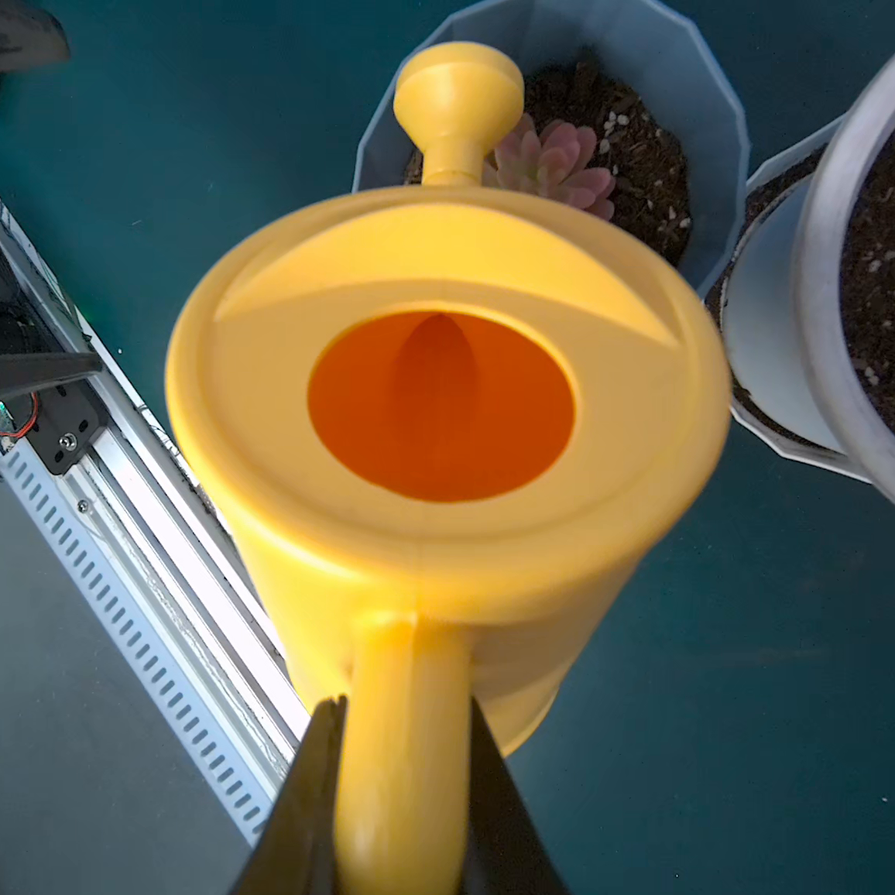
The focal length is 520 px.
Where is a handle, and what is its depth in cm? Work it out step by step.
Location: (403, 759)
Edge pixels: (339, 772), (468, 776)
Size in pixels = sqrt((468 - 339)**2 + (776 - 772)**2) = 129 px
True size ~ 1.4 cm
Distance from the camera = focal length * true size / size in pixels = 520 * 1.4 / 129 = 5.6 cm
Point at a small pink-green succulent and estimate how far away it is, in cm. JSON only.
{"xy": [538, 166], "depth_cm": 20.9}
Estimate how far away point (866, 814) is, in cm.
28.7
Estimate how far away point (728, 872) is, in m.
0.310
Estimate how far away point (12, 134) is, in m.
0.415
